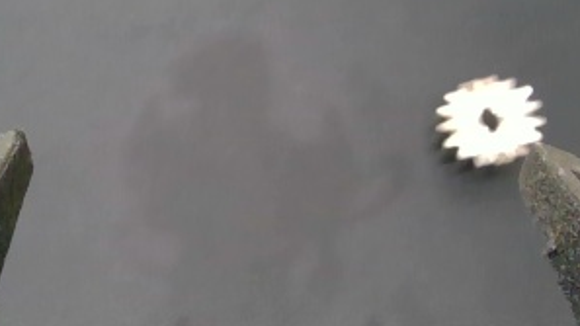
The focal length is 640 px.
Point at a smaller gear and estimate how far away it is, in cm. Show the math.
Position in the image: (491, 125)
Endpoints: (441, 133), (536, 110)
Apparent size = sqrt((536 - 441)**2 + (133 - 110)**2) = 98 px
Physical size ~ 5.3 cm
Depth = focal length * physical size / apparent size = 640 * 5.3 / 98 = 34.6 cm
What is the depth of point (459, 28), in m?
0.39
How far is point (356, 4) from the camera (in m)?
0.40
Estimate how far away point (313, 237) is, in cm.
36.1
